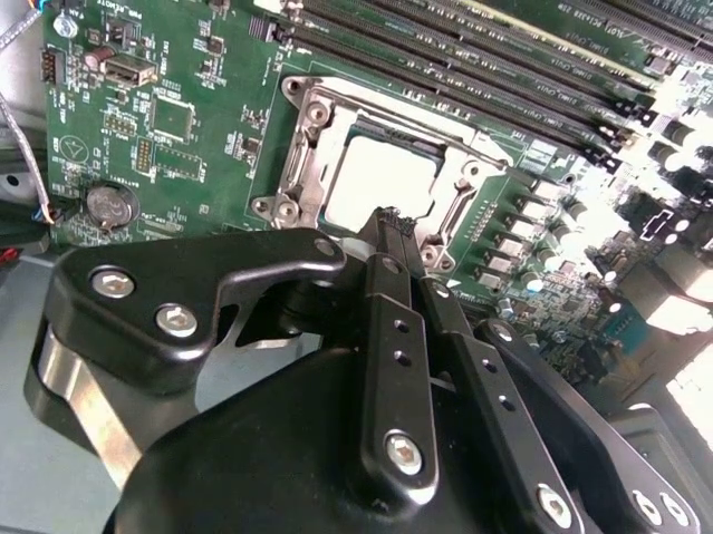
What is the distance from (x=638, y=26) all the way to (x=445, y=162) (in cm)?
8.1

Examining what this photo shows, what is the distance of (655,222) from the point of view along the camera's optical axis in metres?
0.192

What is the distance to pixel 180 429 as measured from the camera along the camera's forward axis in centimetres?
6.2

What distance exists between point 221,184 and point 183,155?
0.066 feet

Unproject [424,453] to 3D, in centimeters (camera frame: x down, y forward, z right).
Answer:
(2.7, 6.5, 1.0)

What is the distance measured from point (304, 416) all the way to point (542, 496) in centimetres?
3.8

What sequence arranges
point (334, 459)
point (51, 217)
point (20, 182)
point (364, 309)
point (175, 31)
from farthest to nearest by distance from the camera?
point (20, 182)
point (51, 217)
point (175, 31)
point (364, 309)
point (334, 459)

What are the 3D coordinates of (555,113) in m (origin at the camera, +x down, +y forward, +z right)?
(-0.062, 0.175, 0.080)

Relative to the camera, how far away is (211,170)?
0.644ft

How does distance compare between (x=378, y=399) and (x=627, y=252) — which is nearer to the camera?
(x=378, y=399)

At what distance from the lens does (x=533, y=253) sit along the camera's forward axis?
0.217 meters

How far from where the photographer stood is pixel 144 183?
0.201 m

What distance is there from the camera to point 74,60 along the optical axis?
0.172m

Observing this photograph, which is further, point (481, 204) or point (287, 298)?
point (481, 204)

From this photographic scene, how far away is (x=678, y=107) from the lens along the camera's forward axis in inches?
7.03

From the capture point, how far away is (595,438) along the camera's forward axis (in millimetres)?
91

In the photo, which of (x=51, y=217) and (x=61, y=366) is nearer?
(x=61, y=366)

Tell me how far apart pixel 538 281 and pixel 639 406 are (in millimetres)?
85

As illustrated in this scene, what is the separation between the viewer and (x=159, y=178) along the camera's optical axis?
19.9 centimetres

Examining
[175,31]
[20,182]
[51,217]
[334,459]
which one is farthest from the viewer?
[20,182]

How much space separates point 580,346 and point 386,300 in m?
0.199

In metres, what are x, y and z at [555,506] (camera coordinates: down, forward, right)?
(0.036, 0.065, 0.030)

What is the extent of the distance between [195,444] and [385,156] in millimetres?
146
